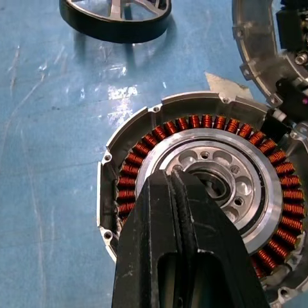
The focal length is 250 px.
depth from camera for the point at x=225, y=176 114 millimetres
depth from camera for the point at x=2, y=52 205 millimetres
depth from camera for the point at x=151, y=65 185 millimetres
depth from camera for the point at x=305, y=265 100 millimetres
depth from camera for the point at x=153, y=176 94 millimetres
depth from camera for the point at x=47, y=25 216 millimetres
